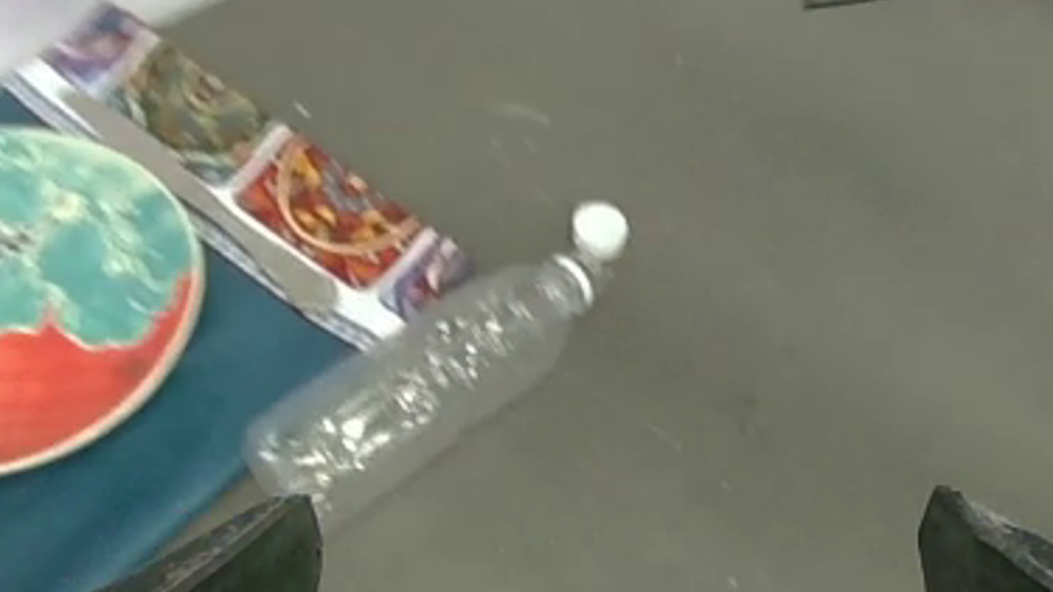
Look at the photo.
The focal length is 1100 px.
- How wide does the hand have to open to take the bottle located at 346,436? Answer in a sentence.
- The true width of the bottle located at 346,436 is 6.6 cm.
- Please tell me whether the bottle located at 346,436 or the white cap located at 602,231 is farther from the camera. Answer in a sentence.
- When the bottle located at 346,436 and the white cap located at 602,231 are compared by camera distance, the farther is the white cap.
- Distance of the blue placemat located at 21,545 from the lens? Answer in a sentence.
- The estimated depth of the blue placemat located at 21,545 from the camera is 52.3 cm.
